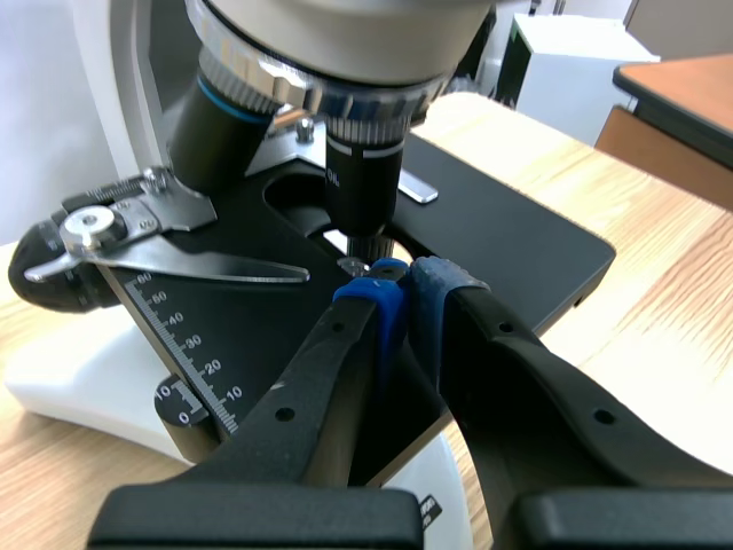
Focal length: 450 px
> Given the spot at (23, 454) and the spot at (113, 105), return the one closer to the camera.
spot at (113, 105)
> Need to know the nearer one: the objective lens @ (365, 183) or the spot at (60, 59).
objective lens @ (365, 183)
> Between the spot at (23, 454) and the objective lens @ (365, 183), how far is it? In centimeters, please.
29.0
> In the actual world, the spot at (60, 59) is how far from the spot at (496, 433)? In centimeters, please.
141.0
